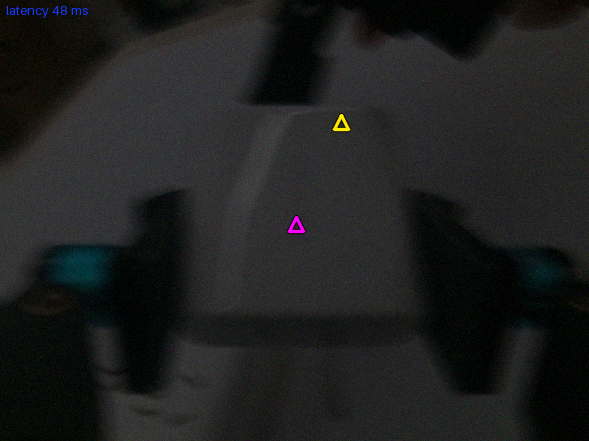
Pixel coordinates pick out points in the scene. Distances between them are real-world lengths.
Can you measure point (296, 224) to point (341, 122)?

Looks like 2.7 cm.

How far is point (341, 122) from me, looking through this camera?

Somewhere near 9.6 cm.

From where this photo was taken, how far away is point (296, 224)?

8.3 cm or so.

